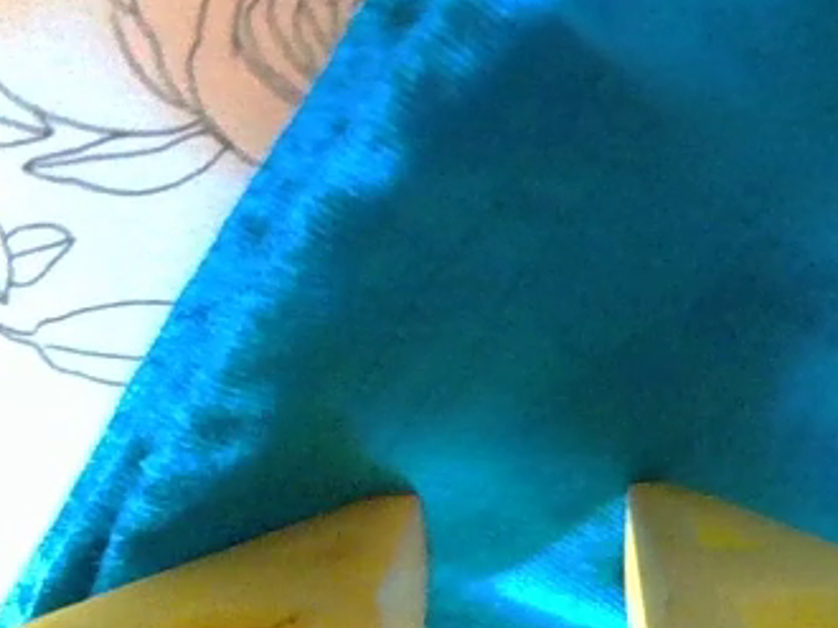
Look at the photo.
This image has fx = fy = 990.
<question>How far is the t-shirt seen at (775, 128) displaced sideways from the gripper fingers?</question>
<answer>I'd say 0.8 in right.</answer>
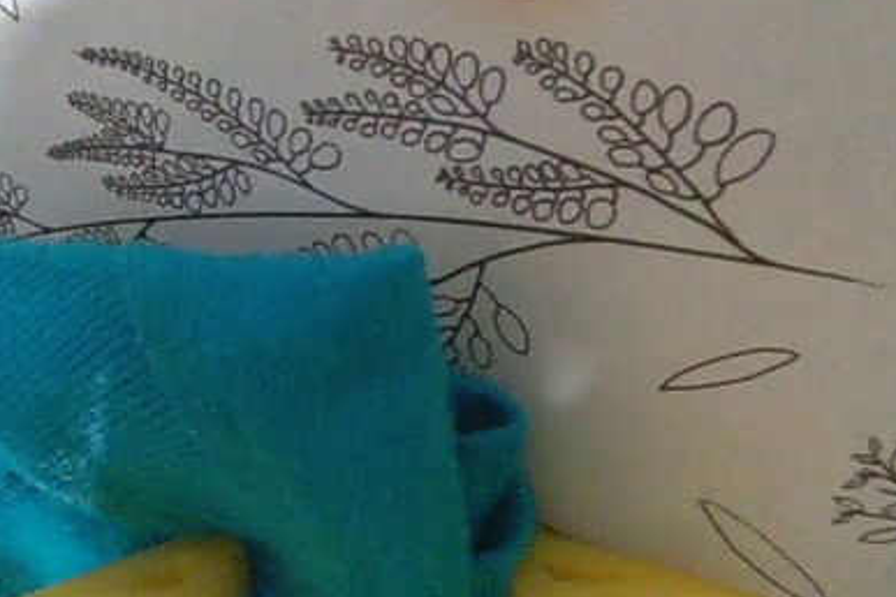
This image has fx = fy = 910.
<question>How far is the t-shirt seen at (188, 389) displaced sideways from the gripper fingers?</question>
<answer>I'd say 0.6 in left.</answer>
